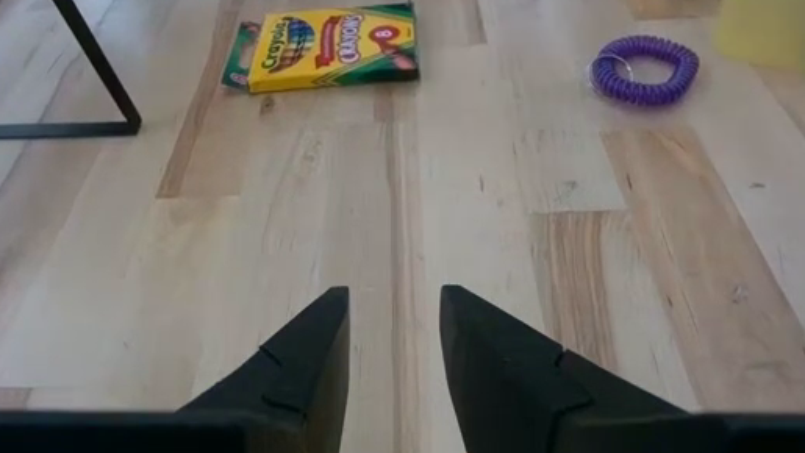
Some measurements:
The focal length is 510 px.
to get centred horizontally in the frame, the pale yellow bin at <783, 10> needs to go left.
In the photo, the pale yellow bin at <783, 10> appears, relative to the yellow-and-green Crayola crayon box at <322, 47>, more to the right.
